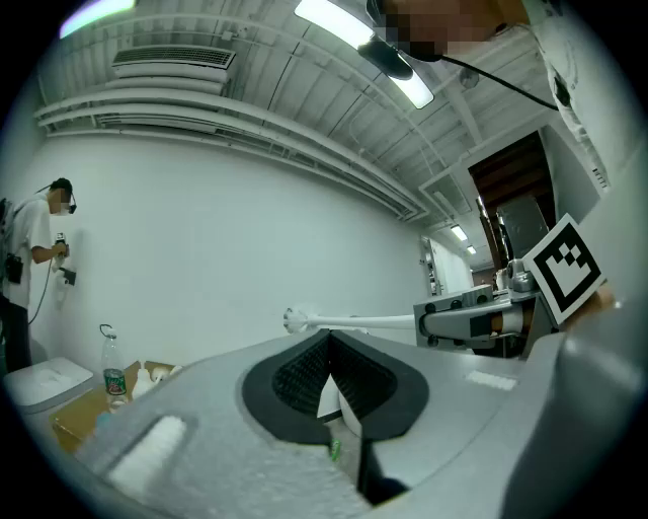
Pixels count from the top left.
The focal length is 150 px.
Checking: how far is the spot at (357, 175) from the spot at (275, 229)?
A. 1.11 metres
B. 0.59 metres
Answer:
A. 1.11 metres
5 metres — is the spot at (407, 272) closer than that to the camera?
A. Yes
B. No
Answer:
A. Yes
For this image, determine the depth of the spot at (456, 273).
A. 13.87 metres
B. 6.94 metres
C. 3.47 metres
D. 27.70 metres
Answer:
C. 3.47 metres
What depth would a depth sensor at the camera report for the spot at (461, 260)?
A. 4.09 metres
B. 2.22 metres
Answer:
A. 4.09 metres
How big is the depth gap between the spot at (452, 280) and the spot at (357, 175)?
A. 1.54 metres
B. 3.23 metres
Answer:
A. 1.54 metres
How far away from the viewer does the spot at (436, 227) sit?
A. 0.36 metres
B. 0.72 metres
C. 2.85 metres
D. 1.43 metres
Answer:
C. 2.85 metres
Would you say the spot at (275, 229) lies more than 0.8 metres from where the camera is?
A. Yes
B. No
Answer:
A. Yes
